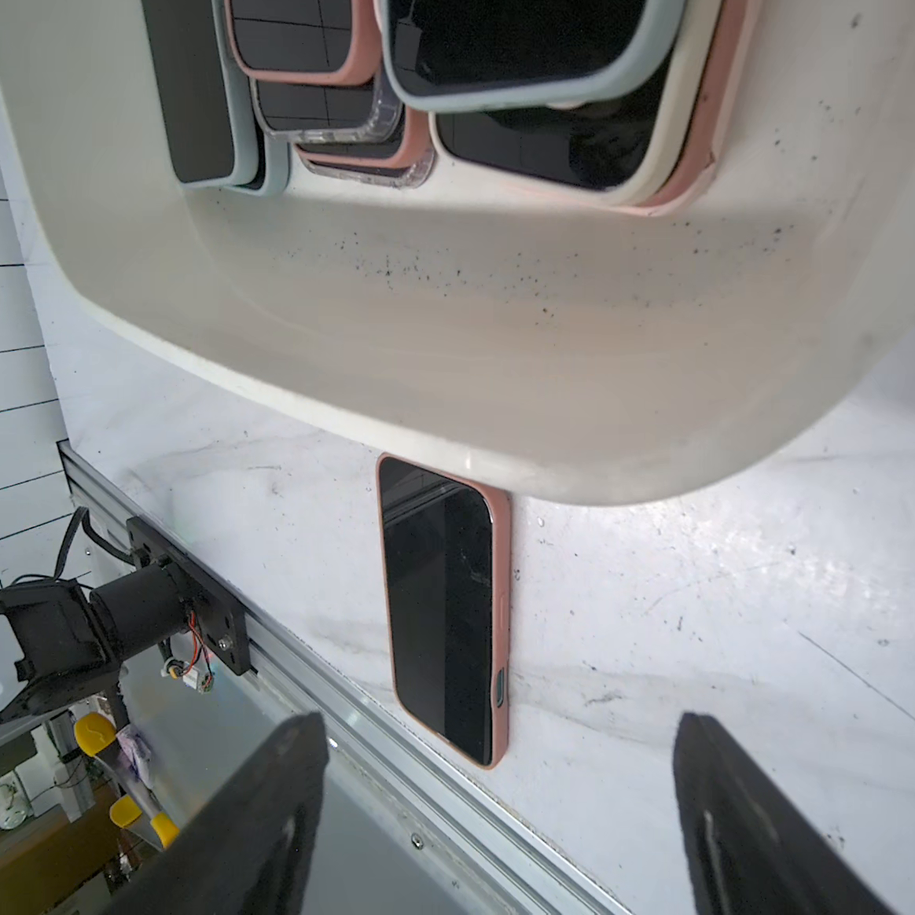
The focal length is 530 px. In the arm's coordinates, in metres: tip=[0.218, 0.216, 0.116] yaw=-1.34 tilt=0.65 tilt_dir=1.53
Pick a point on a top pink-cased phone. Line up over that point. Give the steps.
Top pink-cased phone: at (365, 52)
Going straight down, the gripper lands at: (689, 531)
Error right in the picture ~ -0.103 m
Error up in the picture ~ 0.137 m
Picture right, in the arm's axes = (cos(yaw), sin(yaw)) = (cos(-1.34), sin(-1.34)) = (0.229, -0.973)
Picture up, in the arm's axes = (-sin(yaw), cos(yaw)) = (0.973, 0.229)
Move = error right * picture right + error up * picture up = -0.103 * (0.229, -0.973) + 0.137 * (0.973, 0.229) = (0.110, 0.132) m
New position = tip + move = (0.218, 0.216) + (0.110, 0.132) = (0.328, 0.348) m
Length of the move = sqrt(0.110**2 + 0.132**2) = 0.172 m
Lined up to begin with (within 0.02 m)? 0.172 >= 0.02, so no
